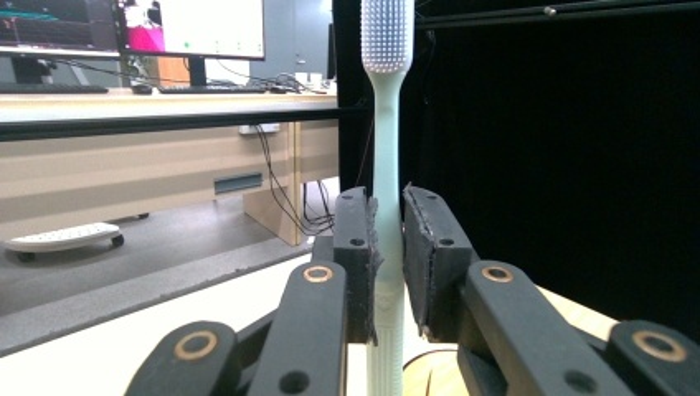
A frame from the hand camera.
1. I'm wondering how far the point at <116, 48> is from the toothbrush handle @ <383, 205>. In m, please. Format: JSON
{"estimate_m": 1.727}
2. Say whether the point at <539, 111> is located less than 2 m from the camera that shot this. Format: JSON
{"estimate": true}
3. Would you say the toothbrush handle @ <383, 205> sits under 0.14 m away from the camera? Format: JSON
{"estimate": true}
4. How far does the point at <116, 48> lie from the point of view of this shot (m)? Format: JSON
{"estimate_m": 1.416}
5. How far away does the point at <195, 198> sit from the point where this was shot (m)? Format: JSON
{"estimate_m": 1.421}
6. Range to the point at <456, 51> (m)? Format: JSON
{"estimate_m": 1.170}
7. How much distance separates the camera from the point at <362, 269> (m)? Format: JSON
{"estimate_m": 0.079}
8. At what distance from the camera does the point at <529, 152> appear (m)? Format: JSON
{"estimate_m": 1.003}
